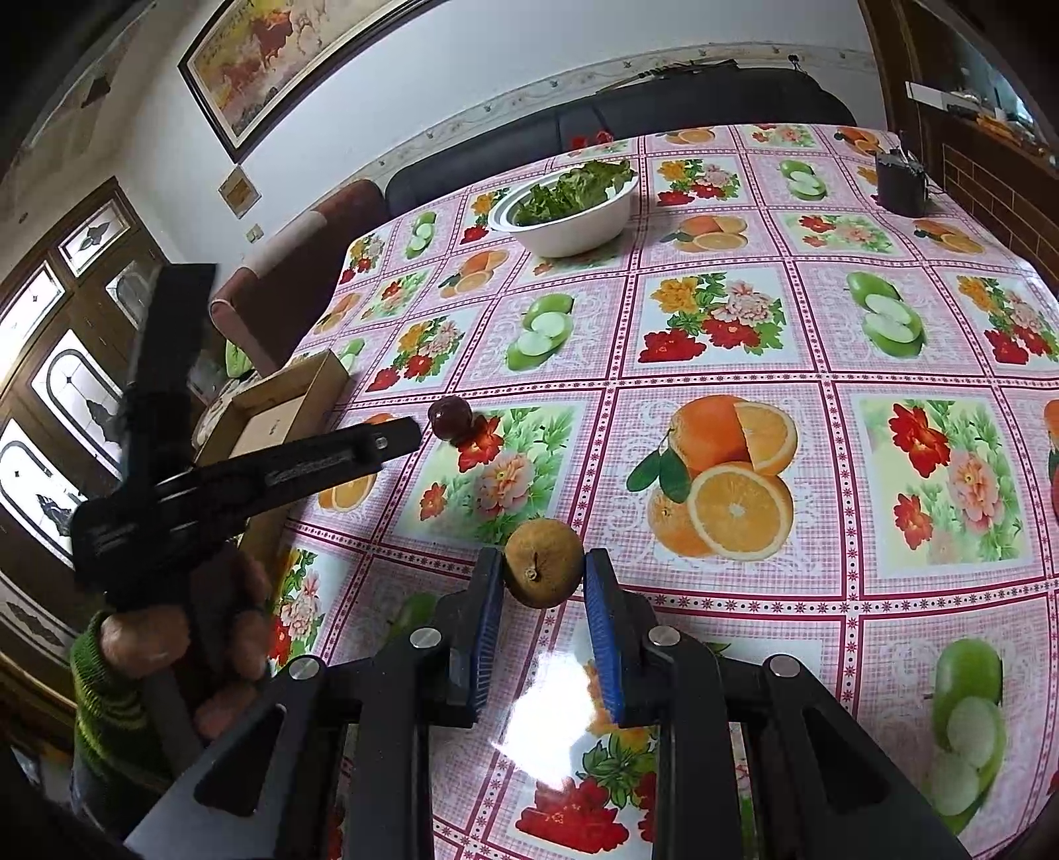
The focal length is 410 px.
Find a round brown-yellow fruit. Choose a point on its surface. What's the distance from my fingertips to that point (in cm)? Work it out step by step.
Where the fingertips would meet: pixel (543, 568), depth ≈ 12.9 cm
Round brown-yellow fruit: pixel (544, 561), depth ≈ 11.0 cm
Forward = object depth - fingertip depth = 11.0 - 12.9 = -1.9 cm
Right of the fingertips ≈ 0.0 cm
Down from the fingertips ≈ -0.7 cm
Total distance = sqrt(forward^2 + right^2 + down^2) = sqrt((-1.9)^2 + 0.0^2 + (-0.7)^2) = 2.0 cm
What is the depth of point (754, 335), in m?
0.211
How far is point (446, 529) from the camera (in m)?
0.213
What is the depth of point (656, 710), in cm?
6.1
